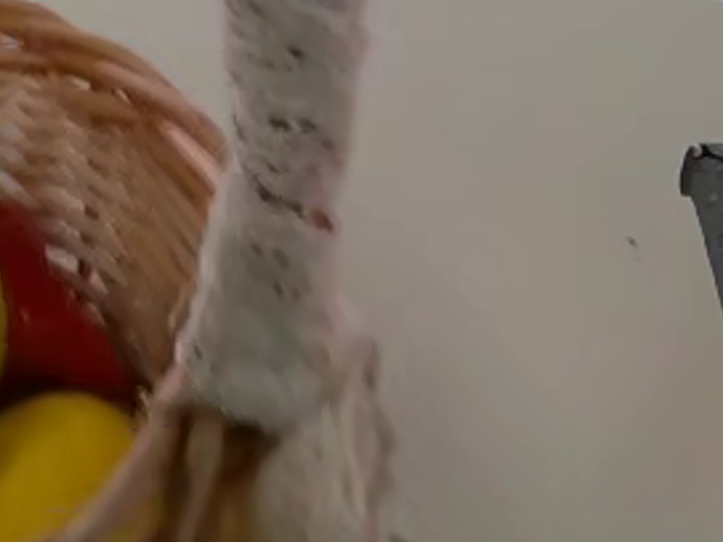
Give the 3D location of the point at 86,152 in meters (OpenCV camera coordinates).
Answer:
(-0.060, -0.026, 0.224)

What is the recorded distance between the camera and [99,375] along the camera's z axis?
21.6 centimetres

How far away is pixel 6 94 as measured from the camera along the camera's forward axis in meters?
0.224

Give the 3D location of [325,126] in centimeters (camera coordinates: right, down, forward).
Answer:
(-0.4, -1.6, 11.3)

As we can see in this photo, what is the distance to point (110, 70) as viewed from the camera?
21.0cm

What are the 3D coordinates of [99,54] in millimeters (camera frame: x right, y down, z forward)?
(-54, -45, 211)

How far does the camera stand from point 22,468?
0.178 m

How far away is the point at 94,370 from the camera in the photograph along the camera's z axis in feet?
0.705

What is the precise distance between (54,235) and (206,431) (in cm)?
12.1

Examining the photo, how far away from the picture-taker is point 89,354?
0.215 meters

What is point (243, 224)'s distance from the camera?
0.386 ft

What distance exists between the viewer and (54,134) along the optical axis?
22.5 cm

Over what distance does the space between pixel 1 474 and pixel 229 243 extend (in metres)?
0.082

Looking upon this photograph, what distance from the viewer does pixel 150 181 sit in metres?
0.212
